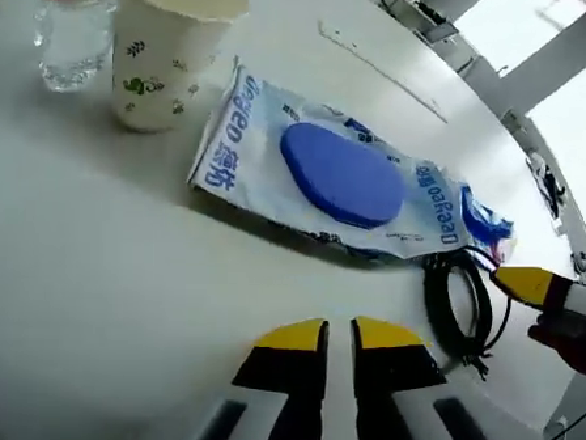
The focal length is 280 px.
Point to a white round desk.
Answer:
(71, 279)

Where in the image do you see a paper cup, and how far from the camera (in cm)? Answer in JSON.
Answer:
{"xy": [169, 43], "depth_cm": 8.5}

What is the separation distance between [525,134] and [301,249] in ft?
8.30

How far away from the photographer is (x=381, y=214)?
188 millimetres

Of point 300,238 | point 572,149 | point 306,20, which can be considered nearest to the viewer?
point 300,238

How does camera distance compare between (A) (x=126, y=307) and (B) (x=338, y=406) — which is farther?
(B) (x=338, y=406)

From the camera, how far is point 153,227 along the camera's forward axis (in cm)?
12.3

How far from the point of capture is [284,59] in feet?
0.79

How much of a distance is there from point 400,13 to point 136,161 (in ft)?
12.28

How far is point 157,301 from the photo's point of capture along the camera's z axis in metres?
0.11

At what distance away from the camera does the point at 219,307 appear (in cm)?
12.3

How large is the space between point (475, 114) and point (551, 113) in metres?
2.29

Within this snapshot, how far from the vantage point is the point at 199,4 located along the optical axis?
0.10m

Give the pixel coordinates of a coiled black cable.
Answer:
[463,307]

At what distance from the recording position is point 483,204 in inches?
13.40

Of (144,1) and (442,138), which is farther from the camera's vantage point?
(442,138)

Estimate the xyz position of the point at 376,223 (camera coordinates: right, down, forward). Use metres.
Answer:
(0.057, 0.003, 0.184)

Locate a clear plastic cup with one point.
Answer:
(76, 12)

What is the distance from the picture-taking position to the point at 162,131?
144 millimetres

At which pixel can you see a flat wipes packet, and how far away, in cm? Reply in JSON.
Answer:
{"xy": [334, 181], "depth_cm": 17.7}

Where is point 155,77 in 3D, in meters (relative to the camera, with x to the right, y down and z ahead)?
(-0.065, -0.060, 0.100)

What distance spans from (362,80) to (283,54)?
0.12 metres
